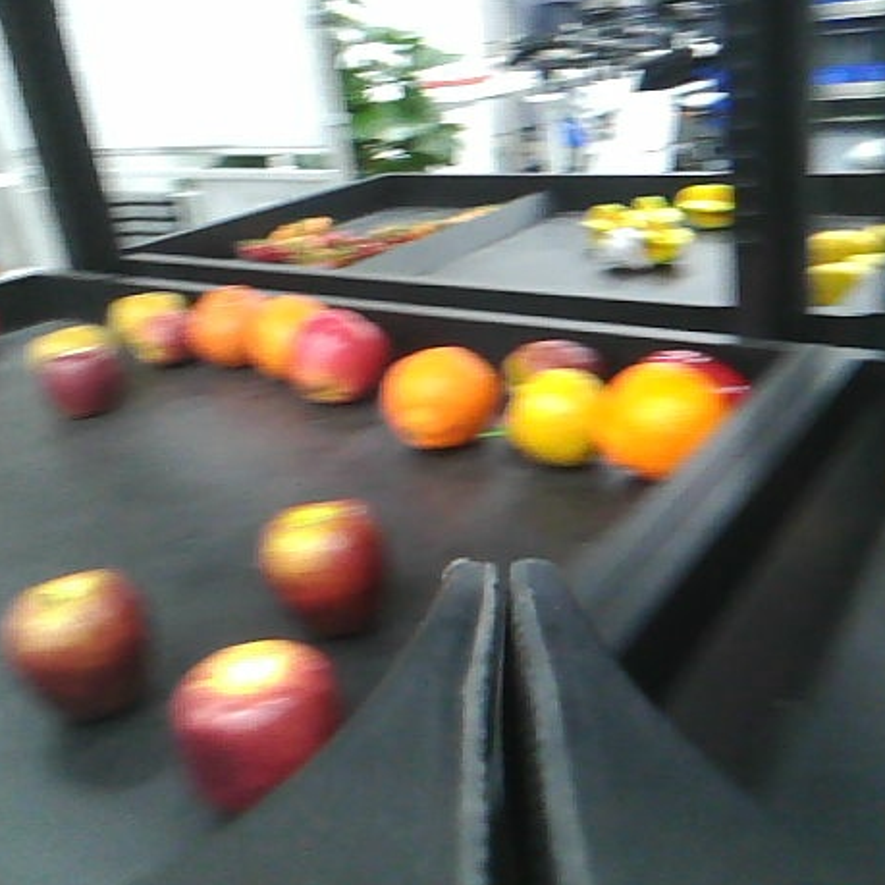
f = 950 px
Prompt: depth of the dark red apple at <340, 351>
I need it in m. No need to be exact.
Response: 0.97

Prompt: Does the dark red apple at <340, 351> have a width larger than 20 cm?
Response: No

